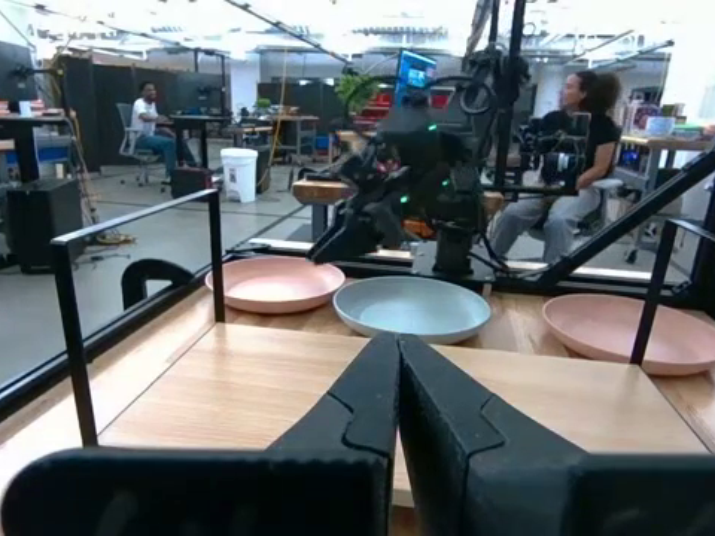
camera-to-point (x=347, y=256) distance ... 23.7in
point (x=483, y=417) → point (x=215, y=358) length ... 15.3in
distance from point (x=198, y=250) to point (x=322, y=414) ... 158.5in
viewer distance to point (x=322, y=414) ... 2.7in
